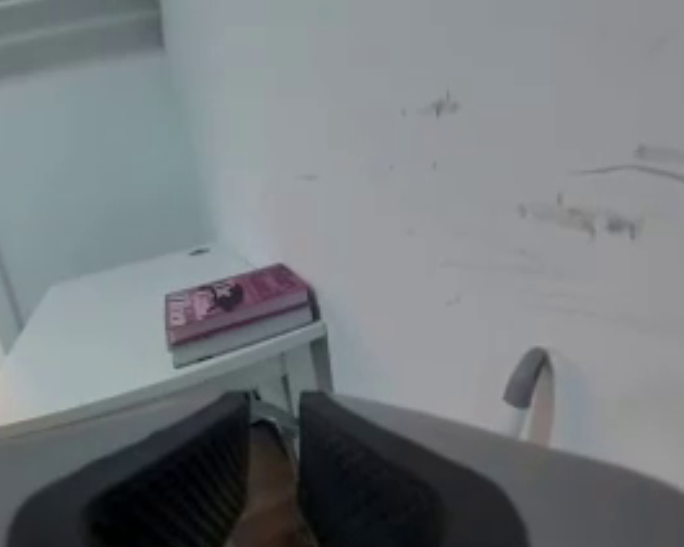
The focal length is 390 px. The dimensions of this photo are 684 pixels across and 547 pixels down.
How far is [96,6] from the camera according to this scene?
1.238 m

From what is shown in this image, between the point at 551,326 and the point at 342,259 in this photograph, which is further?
the point at 342,259

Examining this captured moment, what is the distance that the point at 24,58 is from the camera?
1.155 metres

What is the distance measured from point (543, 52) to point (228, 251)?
1.109m

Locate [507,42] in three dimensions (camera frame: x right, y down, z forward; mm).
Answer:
(116, -148, 228)

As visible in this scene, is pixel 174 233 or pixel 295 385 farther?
pixel 174 233

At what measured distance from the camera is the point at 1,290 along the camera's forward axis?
1361 millimetres

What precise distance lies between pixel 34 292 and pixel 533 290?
1906mm

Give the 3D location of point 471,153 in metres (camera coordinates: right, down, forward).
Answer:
(0.103, -0.091, 0.295)

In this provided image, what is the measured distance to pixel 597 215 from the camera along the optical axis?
0.225 metres

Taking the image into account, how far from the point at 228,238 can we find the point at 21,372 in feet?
2.463

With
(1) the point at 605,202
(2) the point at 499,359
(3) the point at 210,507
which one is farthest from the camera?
(2) the point at 499,359

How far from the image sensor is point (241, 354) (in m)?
0.626

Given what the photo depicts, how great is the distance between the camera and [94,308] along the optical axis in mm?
882

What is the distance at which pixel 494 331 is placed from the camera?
0.339 metres

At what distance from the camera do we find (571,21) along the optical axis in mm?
187

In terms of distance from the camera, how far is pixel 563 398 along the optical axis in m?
0.291

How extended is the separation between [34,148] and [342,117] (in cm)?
159.7

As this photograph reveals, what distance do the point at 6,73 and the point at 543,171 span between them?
1.943m

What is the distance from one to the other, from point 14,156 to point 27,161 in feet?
0.210

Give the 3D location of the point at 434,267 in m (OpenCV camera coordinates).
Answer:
(0.089, -0.005, 0.381)

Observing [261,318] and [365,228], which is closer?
[365,228]

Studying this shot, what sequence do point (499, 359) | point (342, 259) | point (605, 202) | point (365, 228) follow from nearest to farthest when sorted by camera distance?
point (605, 202) < point (499, 359) < point (365, 228) < point (342, 259)
